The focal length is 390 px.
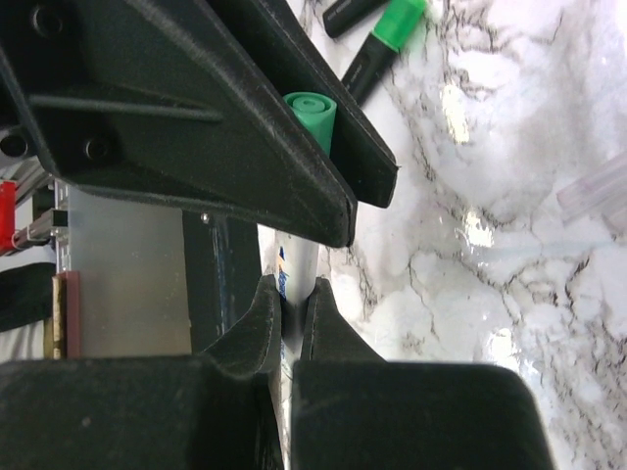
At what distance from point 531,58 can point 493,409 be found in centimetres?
23.6

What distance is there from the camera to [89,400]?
0.032m

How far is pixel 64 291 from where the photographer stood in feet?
2.013

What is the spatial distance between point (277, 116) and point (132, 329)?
0.519 meters

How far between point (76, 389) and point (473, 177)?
0.233m

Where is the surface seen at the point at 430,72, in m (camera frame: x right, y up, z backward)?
(0.074, 0.107, -0.249)

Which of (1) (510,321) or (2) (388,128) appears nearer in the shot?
(1) (510,321)

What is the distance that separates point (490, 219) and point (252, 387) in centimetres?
20.8

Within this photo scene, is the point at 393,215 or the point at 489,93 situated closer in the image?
the point at 489,93

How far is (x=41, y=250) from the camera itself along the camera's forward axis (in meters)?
0.902

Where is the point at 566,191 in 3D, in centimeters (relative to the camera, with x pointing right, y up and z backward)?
(13.0, 2.4, -19.7)

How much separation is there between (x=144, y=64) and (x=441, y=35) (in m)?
0.222

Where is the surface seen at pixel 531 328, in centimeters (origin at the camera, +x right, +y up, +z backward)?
(11.7, -5.0, -20.7)

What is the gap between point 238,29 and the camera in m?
0.089

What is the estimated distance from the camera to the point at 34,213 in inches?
32.89

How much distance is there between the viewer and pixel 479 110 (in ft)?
0.747

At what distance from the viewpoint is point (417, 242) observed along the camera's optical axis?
25.2 centimetres

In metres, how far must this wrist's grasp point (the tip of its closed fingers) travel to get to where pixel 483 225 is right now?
0.131

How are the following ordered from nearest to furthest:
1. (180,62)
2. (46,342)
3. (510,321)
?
(180,62) → (510,321) → (46,342)

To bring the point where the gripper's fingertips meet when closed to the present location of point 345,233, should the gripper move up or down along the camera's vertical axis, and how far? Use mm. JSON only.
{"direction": "up", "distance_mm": 20}

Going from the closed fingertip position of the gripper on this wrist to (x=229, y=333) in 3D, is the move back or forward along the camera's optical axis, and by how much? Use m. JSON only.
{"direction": "back", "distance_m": 0.055}

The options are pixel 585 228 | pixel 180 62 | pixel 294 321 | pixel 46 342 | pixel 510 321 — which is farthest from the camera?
pixel 46 342

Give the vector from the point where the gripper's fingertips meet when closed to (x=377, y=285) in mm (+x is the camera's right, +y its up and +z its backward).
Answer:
(49, -14, -122)

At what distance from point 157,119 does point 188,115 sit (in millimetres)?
13

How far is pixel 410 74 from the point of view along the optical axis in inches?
10.16

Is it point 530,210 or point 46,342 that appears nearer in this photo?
point 530,210

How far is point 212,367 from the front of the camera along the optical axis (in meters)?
0.040
